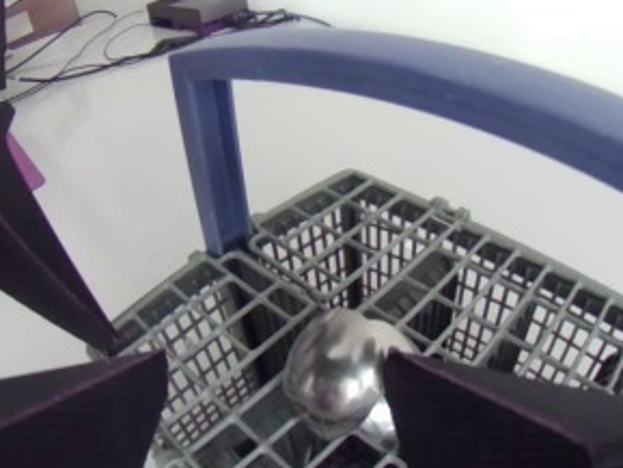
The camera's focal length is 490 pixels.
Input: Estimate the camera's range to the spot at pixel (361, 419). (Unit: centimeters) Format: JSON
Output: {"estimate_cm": 12.5}
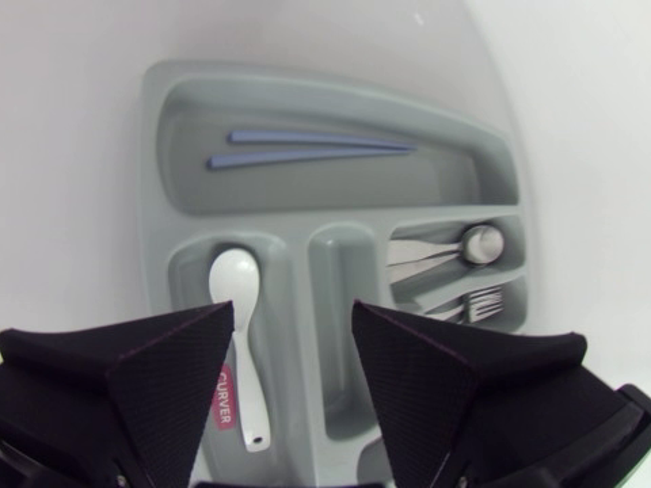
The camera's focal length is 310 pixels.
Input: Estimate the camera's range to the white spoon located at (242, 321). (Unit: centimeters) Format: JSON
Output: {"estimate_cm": 15.6}
